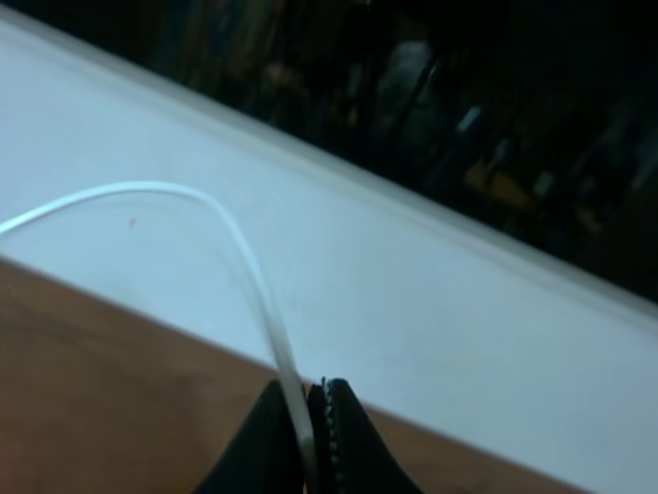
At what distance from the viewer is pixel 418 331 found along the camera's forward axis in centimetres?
73.1

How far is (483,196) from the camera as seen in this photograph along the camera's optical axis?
2.183 ft

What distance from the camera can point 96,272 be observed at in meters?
0.711

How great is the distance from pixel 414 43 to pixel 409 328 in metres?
0.424

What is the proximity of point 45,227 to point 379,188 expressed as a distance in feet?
1.707

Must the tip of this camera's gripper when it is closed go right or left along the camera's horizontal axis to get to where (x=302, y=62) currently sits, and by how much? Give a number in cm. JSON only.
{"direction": "left", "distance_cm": 3.0}

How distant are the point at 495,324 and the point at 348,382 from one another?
266mm

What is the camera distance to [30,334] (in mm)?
631

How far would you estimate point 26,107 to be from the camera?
590mm

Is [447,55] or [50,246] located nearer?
[447,55]

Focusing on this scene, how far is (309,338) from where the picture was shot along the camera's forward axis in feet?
2.451

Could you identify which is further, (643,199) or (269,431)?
(643,199)

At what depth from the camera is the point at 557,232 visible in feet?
2.254

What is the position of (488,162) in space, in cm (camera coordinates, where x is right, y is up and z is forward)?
(22.6, 12.0, 64.3)

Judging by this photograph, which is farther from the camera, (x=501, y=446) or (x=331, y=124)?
(x=501, y=446)

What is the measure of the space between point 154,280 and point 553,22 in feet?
2.213

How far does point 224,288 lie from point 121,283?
0.174 meters

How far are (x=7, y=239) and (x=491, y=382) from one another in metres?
0.839

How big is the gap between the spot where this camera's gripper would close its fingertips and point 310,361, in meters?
0.696

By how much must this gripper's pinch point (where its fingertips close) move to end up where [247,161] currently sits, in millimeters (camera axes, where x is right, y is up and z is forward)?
(-108, 152, 518)

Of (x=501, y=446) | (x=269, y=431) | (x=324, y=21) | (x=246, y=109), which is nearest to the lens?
(x=269, y=431)

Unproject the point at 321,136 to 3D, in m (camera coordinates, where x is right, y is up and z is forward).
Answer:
(-0.012, 0.156, 0.630)

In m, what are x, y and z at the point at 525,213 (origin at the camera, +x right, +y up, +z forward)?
(0.292, 0.050, 0.675)

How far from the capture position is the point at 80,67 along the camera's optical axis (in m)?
0.563

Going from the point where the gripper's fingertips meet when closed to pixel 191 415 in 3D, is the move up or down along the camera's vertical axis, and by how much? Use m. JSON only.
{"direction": "down", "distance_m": 0.213}

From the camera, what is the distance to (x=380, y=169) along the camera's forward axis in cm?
65.0

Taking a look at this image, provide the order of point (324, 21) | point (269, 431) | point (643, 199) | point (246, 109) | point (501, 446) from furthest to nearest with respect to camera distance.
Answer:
point (501, 446) → point (643, 199) → point (246, 109) → point (324, 21) → point (269, 431)
